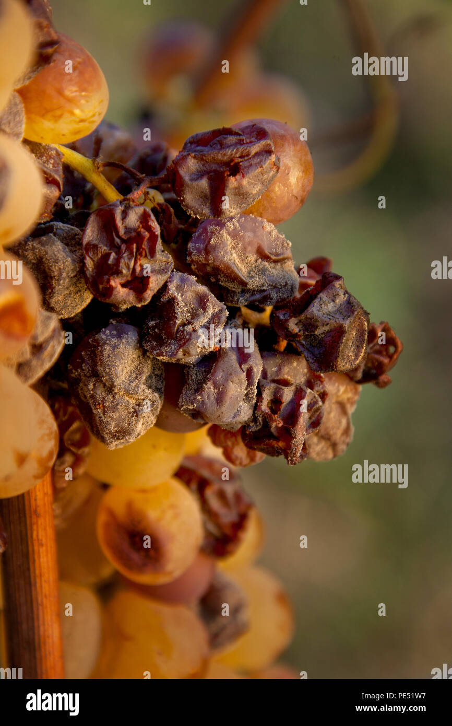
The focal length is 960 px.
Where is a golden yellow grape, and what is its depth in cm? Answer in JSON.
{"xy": [152, 640], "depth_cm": 13.3}
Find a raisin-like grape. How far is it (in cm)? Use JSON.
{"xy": [116, 385], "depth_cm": 9.8}
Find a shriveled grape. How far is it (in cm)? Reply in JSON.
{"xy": [244, 260], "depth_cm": 9.9}
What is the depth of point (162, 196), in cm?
10.5
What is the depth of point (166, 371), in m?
0.10
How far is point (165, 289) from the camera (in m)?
0.10
